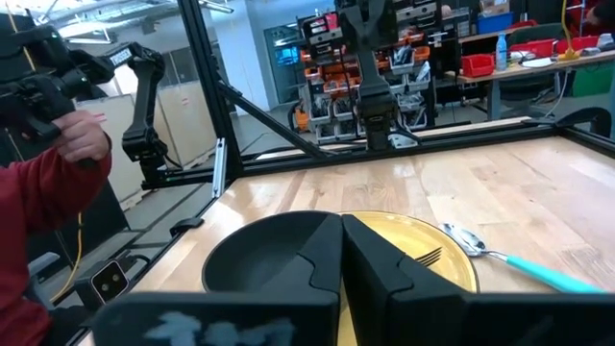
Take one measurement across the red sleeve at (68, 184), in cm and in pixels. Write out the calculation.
Actual size ~ 14.6 cm
Edges: (23, 196), (107, 175)
Apparent size = sqrt((107 - 23)**2 + (196 - 175)**2) = 87 px
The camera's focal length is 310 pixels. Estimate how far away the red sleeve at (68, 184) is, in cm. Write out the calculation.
Depth = focal length * actual size / apparent size = 310 * 14.6 / 87 = 52.0 cm
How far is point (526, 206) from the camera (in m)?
0.427
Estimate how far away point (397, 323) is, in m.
0.054
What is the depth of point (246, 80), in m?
5.097
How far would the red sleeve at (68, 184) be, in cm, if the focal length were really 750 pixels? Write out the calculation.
Depth = focal length * actual size / apparent size = 750 * 14.6 / 87 = 125.9 cm
